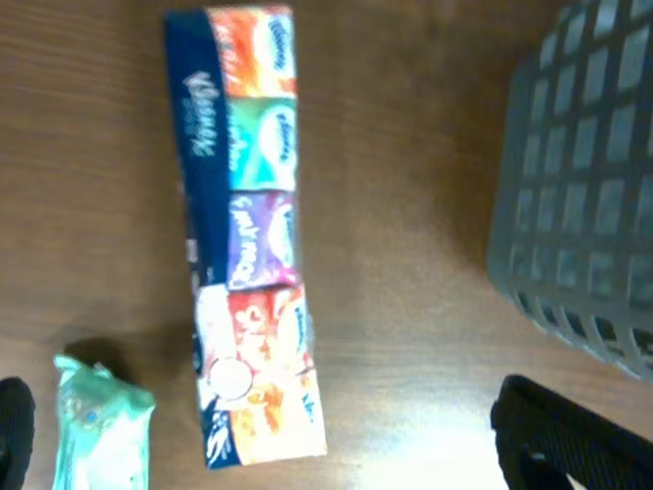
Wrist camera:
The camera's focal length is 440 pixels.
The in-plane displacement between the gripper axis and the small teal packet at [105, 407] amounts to 0.101 meters left and 0.126 meters down.
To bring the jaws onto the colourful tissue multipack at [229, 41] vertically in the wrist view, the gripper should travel 0.067 meters up.
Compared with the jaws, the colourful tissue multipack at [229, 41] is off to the left.
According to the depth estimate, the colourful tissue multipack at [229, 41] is 0.246 meters from the camera.
